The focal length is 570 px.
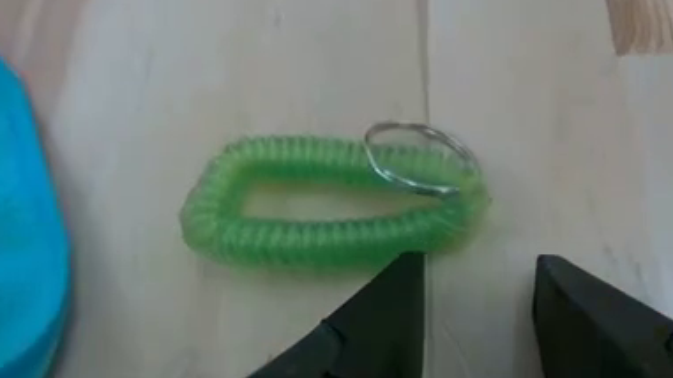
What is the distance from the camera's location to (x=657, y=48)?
121mm

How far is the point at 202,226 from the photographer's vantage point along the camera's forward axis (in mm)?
125

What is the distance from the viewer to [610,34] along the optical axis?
125mm

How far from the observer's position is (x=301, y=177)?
12.7 cm

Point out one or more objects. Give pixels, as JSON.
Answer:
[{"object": "green coiled ring", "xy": [331, 204]}]

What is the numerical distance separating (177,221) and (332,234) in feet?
0.123

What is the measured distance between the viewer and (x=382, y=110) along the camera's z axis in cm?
13.1

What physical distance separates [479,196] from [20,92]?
114mm

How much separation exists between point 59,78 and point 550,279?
0.131 m

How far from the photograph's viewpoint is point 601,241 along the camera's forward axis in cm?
10.7

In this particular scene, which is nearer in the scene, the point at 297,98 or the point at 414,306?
the point at 414,306

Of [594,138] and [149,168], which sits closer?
[594,138]

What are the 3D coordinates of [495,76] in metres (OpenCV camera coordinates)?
(0.036, -0.026, 0.128)

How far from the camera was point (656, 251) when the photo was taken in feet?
0.340

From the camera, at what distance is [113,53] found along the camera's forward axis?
6.16 inches

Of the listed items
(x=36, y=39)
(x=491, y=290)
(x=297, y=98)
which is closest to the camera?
(x=491, y=290)

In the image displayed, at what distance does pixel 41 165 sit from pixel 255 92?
0.161ft

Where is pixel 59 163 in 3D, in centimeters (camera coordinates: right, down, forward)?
(-6.4, -0.6, 14.5)
